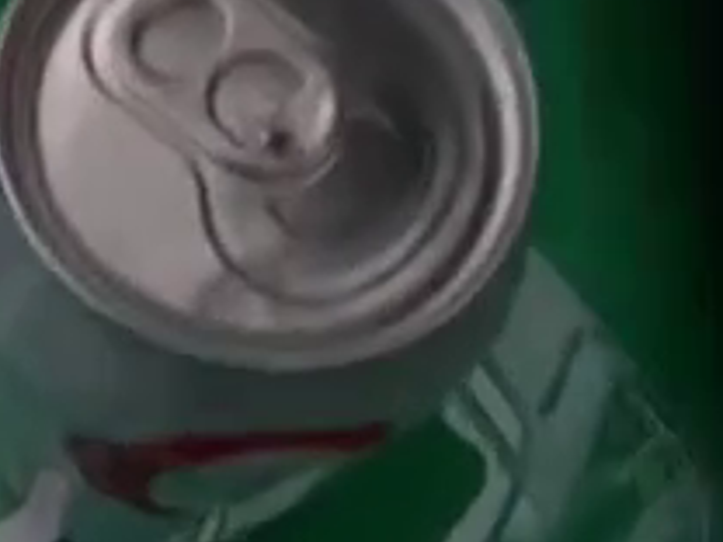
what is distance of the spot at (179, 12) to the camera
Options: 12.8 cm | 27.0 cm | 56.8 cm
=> 12.8 cm
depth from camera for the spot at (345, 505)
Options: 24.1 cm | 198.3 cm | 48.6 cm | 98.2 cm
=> 24.1 cm
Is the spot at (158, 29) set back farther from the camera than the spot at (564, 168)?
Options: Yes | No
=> No
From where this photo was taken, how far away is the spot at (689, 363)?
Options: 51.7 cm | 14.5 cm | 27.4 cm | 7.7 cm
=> 27.4 cm
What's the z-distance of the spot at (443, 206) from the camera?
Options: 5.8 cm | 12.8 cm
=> 12.8 cm
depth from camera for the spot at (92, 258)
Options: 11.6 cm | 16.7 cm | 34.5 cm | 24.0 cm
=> 11.6 cm
